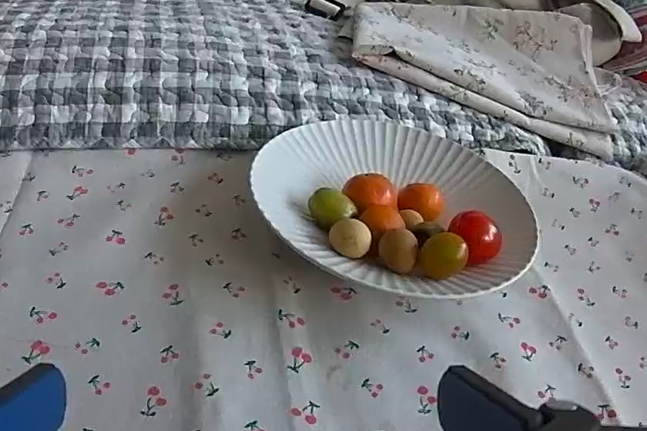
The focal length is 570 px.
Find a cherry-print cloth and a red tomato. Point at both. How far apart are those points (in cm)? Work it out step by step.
Cherry-print cloth: at (235, 385), depth ≈ 30.5 cm
Red tomato: at (474, 226), depth ≈ 35.2 cm
Offset across the image ≈ 17.7 cm
Depth offset = 35.2 − 30.5 = 4.7 cm
Total distance = √(offset across the image² + depth offset²) = √(17.7² + 4.7²) = 18.3 cm
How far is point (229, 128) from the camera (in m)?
0.48
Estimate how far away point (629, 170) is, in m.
0.52
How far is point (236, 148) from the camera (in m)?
0.49
